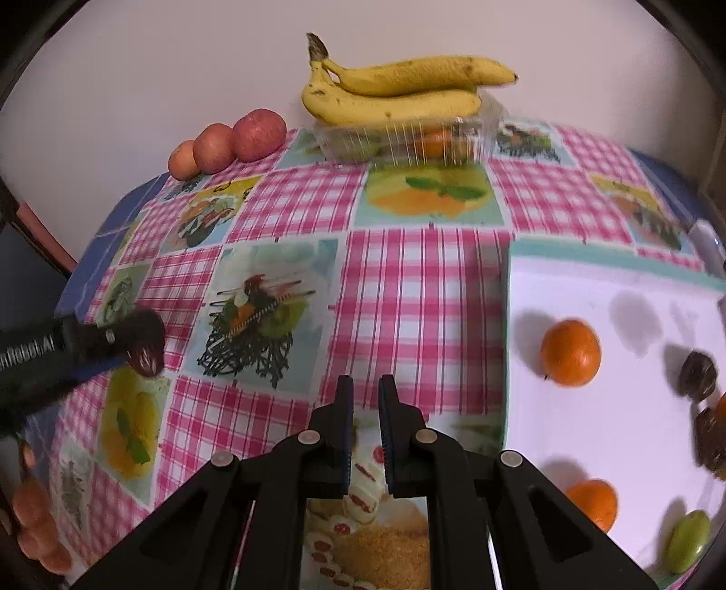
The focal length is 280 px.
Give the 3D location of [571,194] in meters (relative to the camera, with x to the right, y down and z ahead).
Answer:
(0.191, -0.106, 0.182)

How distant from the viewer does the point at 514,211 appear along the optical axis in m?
0.181

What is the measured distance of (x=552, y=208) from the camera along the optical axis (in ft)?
0.575

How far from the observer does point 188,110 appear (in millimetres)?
323

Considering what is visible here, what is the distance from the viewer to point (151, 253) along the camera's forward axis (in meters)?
0.273

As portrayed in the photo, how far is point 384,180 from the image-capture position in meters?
0.230

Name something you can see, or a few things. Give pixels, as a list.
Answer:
- clear plastic box (408, 139)
- green fruit (687, 539)

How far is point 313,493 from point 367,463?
74 millimetres

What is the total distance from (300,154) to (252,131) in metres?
0.075

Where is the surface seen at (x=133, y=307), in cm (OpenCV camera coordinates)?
(-25.8, -0.5, 23.7)

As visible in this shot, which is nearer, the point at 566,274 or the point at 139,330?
the point at 139,330

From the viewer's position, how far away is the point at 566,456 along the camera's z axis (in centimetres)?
10.2

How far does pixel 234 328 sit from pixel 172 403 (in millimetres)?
81

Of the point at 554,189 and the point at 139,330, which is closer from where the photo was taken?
the point at 139,330

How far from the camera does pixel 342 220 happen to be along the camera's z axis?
210 mm

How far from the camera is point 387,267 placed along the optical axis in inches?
7.18

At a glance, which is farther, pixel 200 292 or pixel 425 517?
pixel 200 292

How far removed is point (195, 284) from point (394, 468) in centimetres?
23.4
